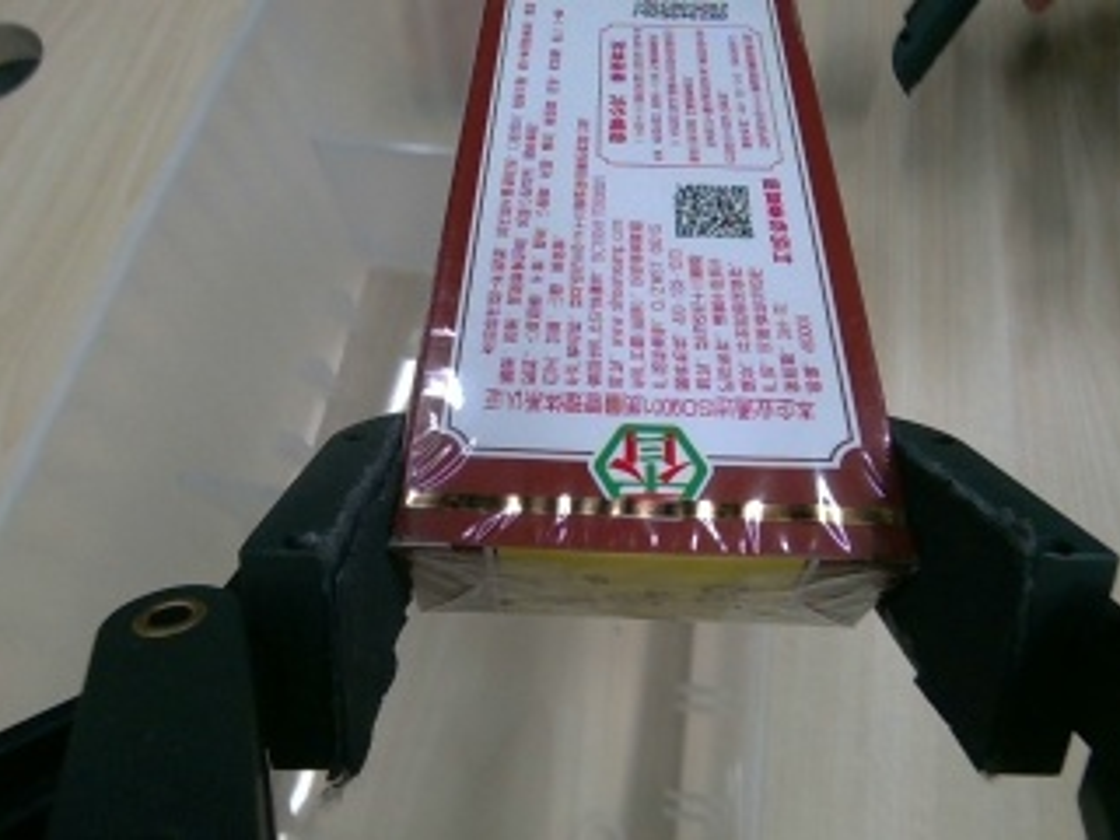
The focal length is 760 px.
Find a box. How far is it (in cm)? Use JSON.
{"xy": [649, 477], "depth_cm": 8.6}
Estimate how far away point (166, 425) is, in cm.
17.4
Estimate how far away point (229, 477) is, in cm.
20.1
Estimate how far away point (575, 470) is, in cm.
8.7
